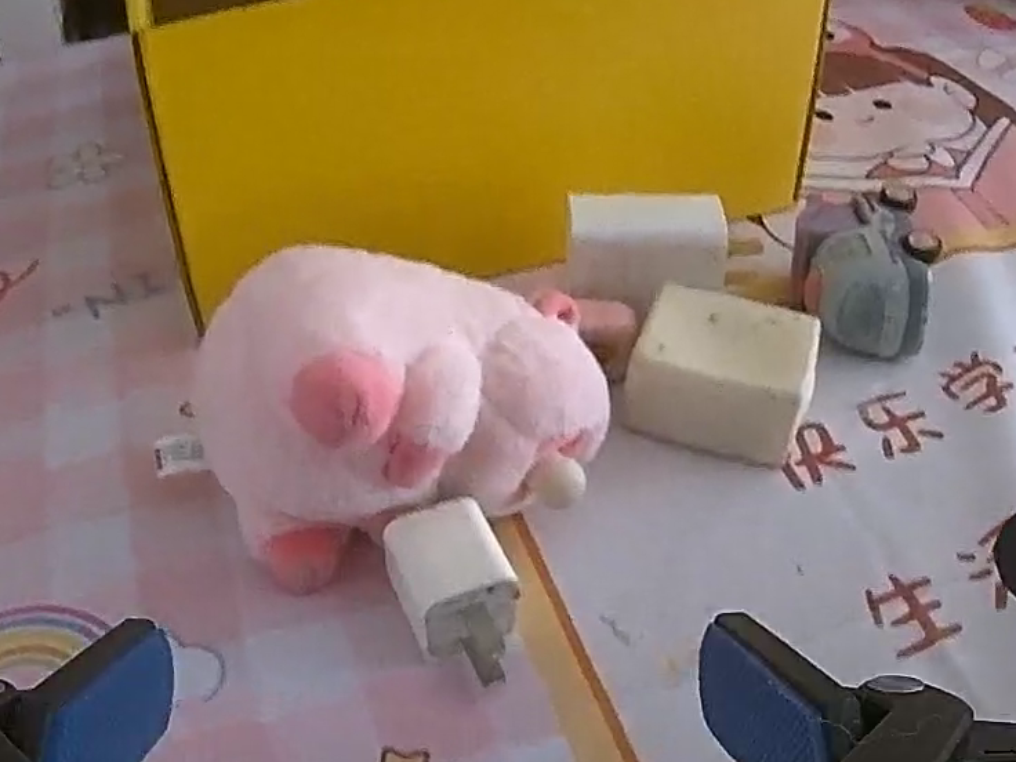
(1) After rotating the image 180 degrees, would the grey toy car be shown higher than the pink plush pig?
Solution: No.
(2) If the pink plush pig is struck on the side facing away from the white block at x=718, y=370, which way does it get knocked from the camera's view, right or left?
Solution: Right.
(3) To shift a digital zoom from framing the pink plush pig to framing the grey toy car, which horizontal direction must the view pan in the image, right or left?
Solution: Right.
